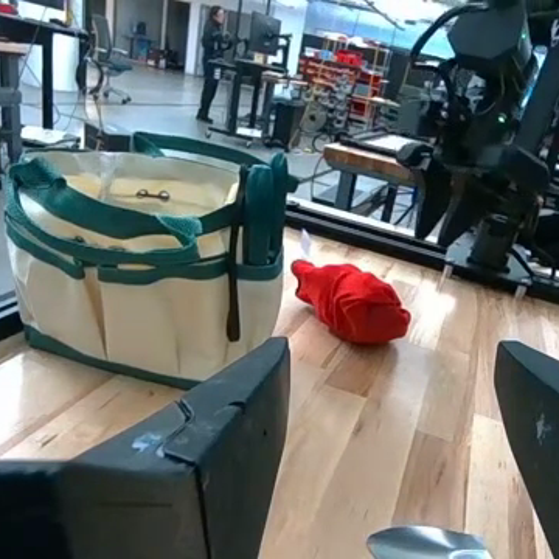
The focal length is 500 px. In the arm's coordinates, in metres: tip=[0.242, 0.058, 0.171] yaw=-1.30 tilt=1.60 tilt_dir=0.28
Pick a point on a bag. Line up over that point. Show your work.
Bag: pixel (148, 230)
Where the gripper would land: below the picture
Error right in the picture ≈ -0.129 m
Error up in the picture ≈ 0.202 m
Picture right, in the arm's axes = (cos(yaw), sin(yaw)) = (cos(-1.30), sin(-1.30)) = (0.267, -0.964)
Picture up, in the arm's axes = (-sin(yaw), cos(yaw)) = (0.964, 0.267)
Move = error right × picture right + error up × picture up = -0.129 × (0.267, -0.964) + 0.202 × (0.964, 0.267) = (0.160, 0.178) m
New position = tip + move = (0.242, 0.058) + (0.160, 0.178) = (0.402, 0.236) m
Distance to move = √(0.160² + 0.178²) = 0.239 m
Lined up before the move (within 0.02 m)? 0.239 ≥ 0.02, so no
